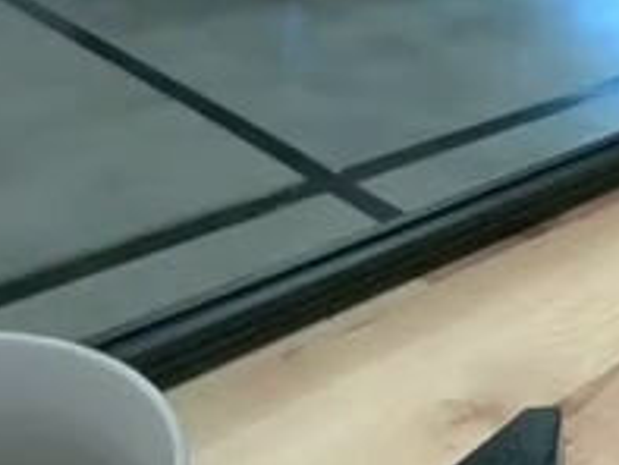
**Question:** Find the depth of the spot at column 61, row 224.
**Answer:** 2.3 m

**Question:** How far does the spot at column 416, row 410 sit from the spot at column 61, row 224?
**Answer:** 2.0 m

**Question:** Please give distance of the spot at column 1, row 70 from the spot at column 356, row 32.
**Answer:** 1.0 m

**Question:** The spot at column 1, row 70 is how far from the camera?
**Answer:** 3.0 m

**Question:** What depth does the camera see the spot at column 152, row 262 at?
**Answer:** 2.1 m

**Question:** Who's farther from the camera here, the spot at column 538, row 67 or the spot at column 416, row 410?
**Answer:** the spot at column 538, row 67

